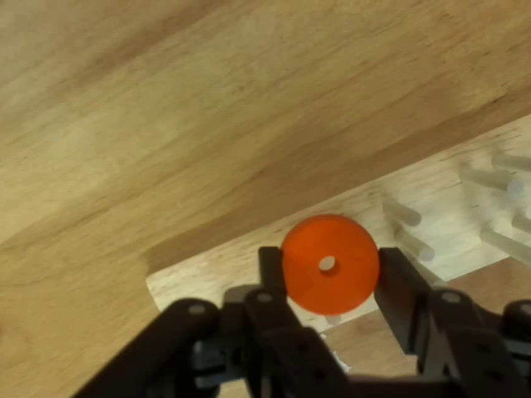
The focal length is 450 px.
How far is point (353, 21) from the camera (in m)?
0.182
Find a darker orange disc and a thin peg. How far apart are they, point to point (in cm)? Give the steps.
Darker orange disc: at (328, 289), depth: about 16.4 cm
Thin peg: at (499, 181), depth: about 16.4 cm
Difference across the image: about 7.3 cm
Depth difference = 16.4 - 16.4 = 0.0 cm
Straight-line distance = sqrt(difference across the image^2 + depth difference^2) = sqrt(7.3^2 + 0.0^2) = 7.3 cm
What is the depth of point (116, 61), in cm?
18.5
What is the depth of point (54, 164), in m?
0.193
